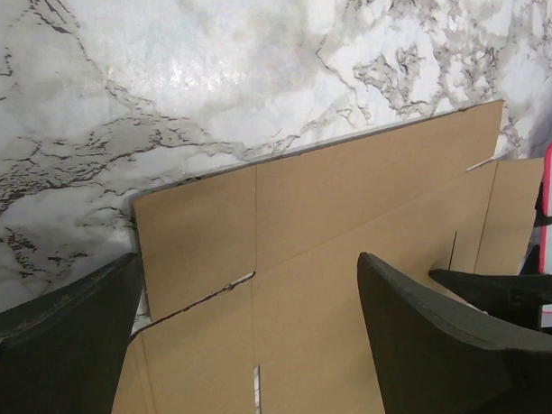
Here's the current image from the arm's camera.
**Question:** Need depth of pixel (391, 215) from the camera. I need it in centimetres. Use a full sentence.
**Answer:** The estimated depth of pixel (391, 215) from the camera is 28.5 centimetres.

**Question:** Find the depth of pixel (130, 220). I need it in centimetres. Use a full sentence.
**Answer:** The distance between the lens and pixel (130, 220) is 14.6 centimetres.

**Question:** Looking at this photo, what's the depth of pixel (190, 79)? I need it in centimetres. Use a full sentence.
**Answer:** Pixel (190, 79) is at a depth of 14.7 centimetres.

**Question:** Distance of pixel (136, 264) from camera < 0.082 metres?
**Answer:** No.

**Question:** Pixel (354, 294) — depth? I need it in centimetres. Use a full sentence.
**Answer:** Seen from the camera, pixel (354, 294) lies at a depth of 28.0 centimetres.

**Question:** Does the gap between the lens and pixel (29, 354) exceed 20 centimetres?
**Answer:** No.

